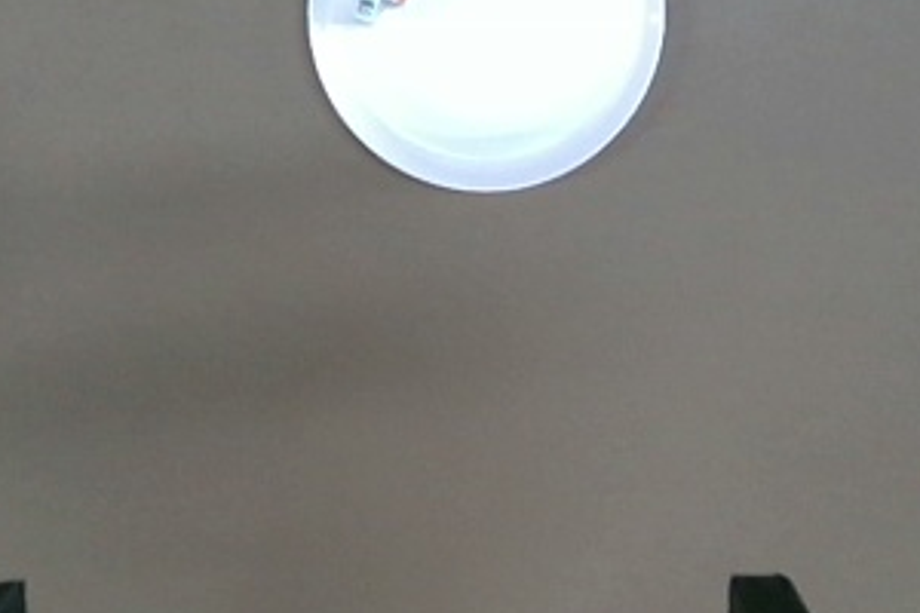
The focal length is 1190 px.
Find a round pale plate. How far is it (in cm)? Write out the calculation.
Position in the image: (507, 72)
Edge pixels: (308, 12), (663, 12)
Apparent size = 663 − 308 = 355 px
Real size ≈ 18.5 cm
Distance from the camera = focal length × real size / apparent size = 1190 × 18.5 / 355 = 62.0 cm
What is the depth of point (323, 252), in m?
0.649
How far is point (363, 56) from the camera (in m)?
0.626
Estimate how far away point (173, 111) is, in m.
0.640
